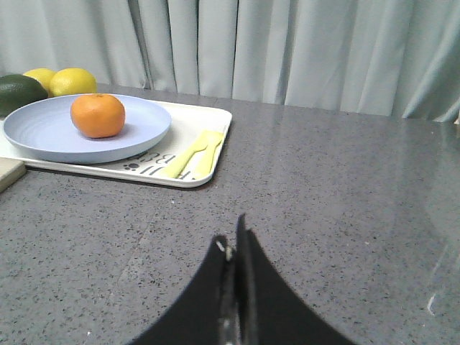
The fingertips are 15.2 cm off the counter.
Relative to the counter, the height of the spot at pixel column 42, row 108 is 2.5 cm.
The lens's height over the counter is 23.6 cm.
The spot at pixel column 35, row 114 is 2.2 cm above the counter.
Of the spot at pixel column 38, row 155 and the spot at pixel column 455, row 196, the spot at pixel column 455, row 196 is lower.
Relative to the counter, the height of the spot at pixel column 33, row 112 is 2.5 cm.
